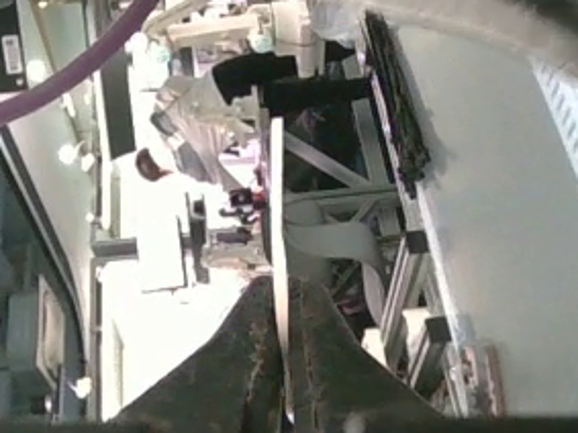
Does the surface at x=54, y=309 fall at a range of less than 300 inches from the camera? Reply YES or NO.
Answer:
YES.
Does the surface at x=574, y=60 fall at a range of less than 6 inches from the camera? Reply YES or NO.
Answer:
YES.
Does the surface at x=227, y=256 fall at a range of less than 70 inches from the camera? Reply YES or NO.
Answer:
NO.
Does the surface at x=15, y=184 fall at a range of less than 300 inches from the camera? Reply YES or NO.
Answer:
YES.
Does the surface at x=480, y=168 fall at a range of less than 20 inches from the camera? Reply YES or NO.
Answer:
NO.
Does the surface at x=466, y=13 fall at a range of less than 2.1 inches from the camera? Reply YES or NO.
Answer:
NO.
